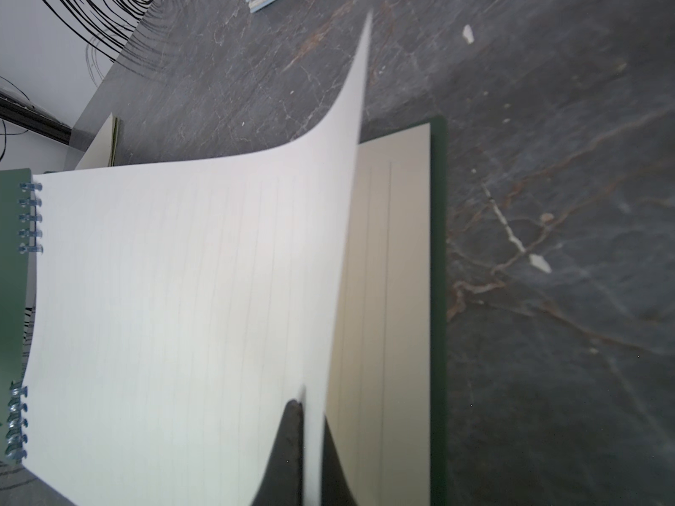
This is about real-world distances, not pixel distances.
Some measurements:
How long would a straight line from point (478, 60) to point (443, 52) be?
1.6 cm
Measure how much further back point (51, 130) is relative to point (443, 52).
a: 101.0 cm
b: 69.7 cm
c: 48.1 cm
c
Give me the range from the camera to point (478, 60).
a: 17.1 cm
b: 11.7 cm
b
